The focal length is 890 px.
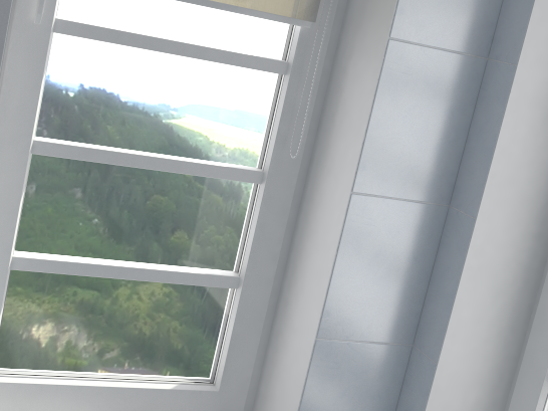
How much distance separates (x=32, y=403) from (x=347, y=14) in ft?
3.65

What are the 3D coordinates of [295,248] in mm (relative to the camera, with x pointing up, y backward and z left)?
(-100, -2102, -49)

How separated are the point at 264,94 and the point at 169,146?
0.25m

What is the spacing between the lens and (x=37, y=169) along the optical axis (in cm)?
183

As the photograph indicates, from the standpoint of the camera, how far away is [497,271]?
199 cm

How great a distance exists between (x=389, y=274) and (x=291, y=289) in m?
0.24

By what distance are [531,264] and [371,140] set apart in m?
0.47

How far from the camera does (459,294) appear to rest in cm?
197

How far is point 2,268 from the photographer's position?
6.06 feet

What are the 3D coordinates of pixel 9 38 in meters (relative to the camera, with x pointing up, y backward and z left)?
(0.33, -1.73, 0.53)

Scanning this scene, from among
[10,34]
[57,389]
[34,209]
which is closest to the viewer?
[10,34]

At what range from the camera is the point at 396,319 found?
6.72ft

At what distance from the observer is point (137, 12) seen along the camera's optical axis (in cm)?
182

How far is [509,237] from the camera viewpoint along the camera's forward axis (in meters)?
1.98

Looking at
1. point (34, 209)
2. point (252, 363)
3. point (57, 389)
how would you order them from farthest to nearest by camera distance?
point (252, 363) > point (57, 389) > point (34, 209)

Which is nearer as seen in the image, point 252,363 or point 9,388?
point 9,388

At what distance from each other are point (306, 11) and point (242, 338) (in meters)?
0.77

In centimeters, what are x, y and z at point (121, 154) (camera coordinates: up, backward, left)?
(11, -189, 33)

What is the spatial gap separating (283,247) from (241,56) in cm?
47

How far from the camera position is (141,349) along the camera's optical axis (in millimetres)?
2048

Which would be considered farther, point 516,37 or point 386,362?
point 386,362

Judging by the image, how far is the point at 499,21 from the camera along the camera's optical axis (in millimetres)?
1922

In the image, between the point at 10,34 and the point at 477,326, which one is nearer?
the point at 10,34
